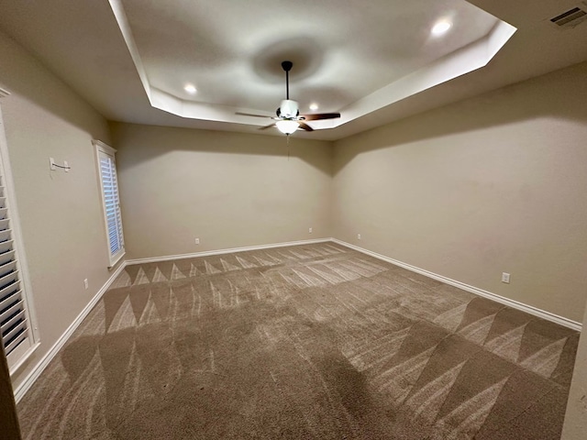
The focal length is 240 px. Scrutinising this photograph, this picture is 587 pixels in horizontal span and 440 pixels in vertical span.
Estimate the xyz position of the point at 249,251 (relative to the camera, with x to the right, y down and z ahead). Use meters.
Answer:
(-0.99, 0.72, 5.46)

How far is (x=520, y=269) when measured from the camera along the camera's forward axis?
9.39 feet

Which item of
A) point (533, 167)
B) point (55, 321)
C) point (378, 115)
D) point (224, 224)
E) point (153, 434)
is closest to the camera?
point (153, 434)

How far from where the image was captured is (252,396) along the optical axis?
1721mm

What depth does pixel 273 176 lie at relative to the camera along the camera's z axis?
565cm

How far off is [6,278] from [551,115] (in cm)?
505

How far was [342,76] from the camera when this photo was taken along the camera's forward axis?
127 inches

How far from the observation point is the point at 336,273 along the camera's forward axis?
13.3 ft

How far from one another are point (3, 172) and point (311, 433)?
2.77 meters

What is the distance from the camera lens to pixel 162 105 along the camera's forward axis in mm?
3631

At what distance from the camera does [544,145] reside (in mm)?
2615

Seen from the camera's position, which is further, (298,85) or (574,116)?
(298,85)

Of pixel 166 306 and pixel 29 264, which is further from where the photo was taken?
pixel 166 306

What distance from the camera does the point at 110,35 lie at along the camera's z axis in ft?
6.31

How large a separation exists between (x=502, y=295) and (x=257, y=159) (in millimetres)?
4797

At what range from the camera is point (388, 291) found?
337 centimetres

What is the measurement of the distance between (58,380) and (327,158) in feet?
19.2

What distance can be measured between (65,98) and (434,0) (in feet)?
12.3

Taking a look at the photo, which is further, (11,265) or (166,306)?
(166,306)

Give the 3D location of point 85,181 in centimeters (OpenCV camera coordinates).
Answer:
(-265, -49, 307)

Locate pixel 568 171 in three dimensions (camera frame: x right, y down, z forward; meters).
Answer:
(2.83, -0.50, 2.48)

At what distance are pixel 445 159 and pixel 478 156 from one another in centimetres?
44

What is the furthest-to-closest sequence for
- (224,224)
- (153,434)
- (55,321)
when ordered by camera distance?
(224,224), (55,321), (153,434)
